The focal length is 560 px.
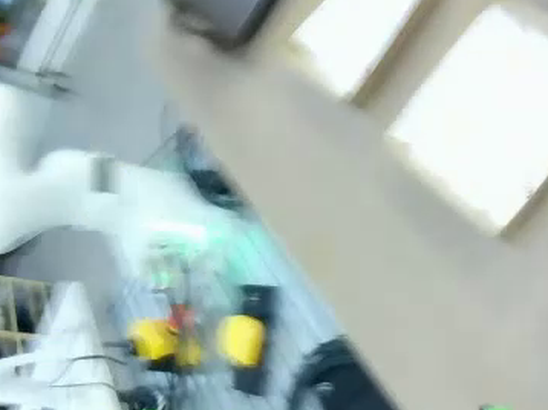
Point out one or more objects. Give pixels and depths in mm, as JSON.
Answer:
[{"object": "boxes", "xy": [502, 110], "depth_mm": 354}]

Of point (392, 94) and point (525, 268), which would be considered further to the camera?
point (392, 94)

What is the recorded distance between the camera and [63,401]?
1.033 m

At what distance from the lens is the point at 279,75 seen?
575mm

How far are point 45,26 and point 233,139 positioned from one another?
12.146ft

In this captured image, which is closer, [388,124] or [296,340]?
[388,124]

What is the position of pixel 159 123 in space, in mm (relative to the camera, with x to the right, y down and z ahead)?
(-535, -388, 2557)

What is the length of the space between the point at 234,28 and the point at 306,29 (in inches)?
5.84

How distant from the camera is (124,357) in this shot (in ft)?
2.998

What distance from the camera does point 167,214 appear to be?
828mm

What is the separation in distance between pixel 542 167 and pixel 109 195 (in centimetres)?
61.1

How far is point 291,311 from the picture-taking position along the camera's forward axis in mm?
695

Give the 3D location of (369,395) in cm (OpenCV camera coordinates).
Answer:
(10.1, 20.2, 56.0)

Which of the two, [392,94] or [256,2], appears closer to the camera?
[392,94]

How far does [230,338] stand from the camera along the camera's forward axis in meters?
0.727

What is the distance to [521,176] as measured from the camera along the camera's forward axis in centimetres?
33.5

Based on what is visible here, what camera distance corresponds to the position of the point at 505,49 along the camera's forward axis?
0.362 meters

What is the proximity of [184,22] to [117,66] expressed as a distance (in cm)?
262.2
